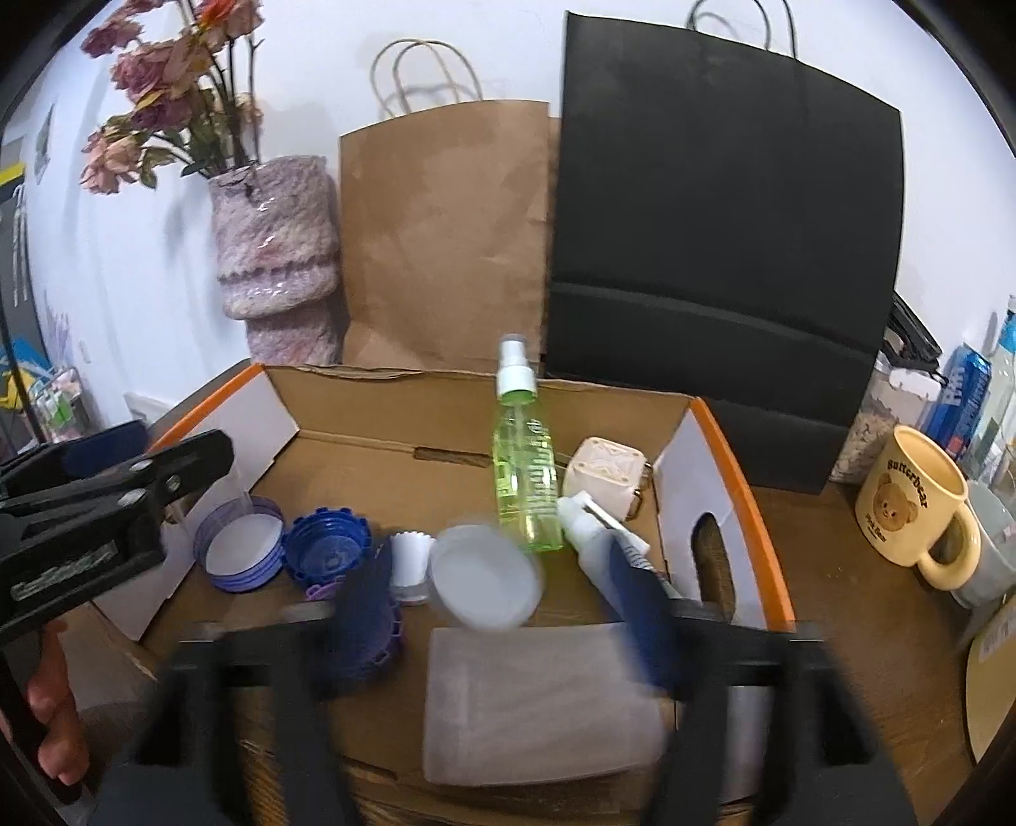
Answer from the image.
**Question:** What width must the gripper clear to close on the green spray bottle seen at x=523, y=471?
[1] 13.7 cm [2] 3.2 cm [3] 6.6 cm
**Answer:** 2

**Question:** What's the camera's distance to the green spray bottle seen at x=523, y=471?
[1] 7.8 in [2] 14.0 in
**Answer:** 1

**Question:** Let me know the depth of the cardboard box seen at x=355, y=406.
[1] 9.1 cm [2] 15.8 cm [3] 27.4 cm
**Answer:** 3

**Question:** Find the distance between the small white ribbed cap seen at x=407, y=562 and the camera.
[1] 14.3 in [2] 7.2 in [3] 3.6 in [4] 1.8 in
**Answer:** 2

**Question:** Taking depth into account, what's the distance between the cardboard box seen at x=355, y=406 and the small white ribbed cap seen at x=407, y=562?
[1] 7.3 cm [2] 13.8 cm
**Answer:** 2

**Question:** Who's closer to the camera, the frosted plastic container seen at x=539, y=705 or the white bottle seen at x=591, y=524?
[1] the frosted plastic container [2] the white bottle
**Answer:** 1

